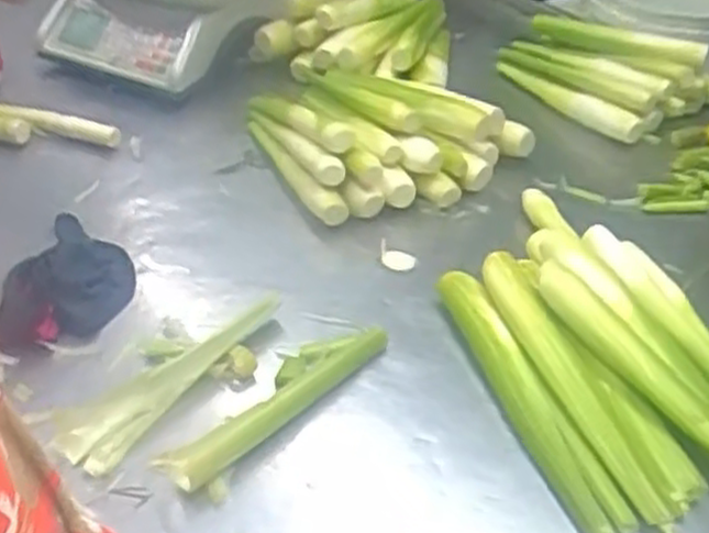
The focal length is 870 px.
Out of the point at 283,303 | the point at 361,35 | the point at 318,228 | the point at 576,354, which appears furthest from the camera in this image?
the point at 361,35

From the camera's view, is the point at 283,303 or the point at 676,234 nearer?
the point at 283,303

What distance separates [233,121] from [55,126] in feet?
0.651

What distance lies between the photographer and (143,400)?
67.7 centimetres

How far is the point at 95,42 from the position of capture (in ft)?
3.678

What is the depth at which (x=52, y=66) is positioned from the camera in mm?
1148

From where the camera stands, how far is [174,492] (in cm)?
62.2

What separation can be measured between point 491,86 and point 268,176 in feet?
1.384

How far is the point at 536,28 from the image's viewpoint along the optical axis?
130.5 cm

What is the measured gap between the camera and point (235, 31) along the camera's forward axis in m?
1.203

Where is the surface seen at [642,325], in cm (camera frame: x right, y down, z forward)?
(24.3, 5.0, 72.6)

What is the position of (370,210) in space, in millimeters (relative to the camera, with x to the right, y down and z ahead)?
(18, -58, 931)

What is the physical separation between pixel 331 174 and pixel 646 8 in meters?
0.671

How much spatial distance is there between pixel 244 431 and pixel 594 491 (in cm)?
27.6

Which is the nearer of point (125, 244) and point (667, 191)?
point (125, 244)

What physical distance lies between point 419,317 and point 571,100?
0.473 metres

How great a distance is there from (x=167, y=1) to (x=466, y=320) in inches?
22.03

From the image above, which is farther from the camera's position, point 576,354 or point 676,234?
point 676,234

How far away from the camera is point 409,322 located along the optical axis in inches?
32.03

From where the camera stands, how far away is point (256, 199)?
0.956m

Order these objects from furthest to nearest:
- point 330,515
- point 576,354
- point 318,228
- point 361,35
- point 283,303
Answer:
point 361,35 > point 318,228 > point 283,303 > point 576,354 > point 330,515

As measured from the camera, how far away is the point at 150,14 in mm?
1086

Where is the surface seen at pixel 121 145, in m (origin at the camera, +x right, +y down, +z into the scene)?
(-0.260, -0.133, 0.992)
